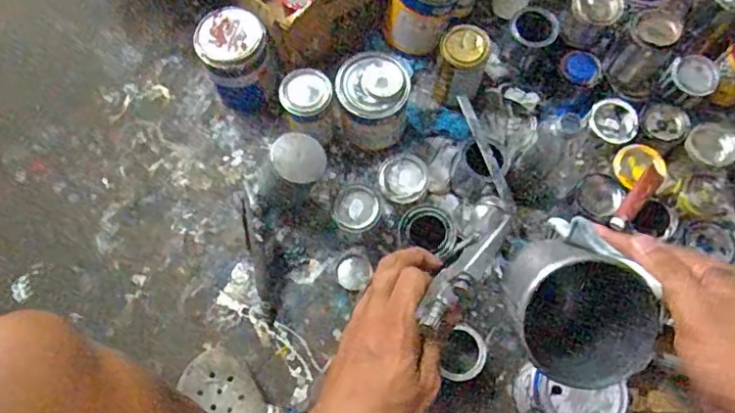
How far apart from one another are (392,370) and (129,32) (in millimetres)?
819

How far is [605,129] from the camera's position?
33.41 inches

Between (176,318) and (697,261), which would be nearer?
(697,261)

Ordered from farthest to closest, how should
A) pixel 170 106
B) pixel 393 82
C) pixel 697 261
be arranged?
pixel 170 106
pixel 393 82
pixel 697 261

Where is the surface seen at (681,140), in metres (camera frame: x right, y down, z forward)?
(0.470, -0.099, 0.838)

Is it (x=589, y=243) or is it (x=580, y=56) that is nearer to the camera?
(x=589, y=243)

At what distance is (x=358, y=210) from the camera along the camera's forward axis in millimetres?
797

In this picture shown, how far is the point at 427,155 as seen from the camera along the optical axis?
882mm

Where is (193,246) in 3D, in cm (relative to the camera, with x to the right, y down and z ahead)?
(-26.3, 6.0, 84.6)

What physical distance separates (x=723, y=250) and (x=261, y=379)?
0.651 m

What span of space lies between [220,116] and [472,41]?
16.33 inches

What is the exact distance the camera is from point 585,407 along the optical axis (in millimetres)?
657

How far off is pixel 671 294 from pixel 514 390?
0.498 m

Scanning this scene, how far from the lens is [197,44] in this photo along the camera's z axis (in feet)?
2.685

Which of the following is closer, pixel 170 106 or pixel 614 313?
pixel 614 313

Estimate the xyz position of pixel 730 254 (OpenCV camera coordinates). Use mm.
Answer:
(476, 64, 735)

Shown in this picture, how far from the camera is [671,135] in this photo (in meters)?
0.837

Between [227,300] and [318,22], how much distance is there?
447mm

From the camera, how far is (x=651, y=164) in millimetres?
805

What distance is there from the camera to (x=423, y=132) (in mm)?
902

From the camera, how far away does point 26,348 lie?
34.2 centimetres

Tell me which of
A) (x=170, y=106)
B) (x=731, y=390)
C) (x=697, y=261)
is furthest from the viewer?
(x=170, y=106)

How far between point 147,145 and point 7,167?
226 millimetres
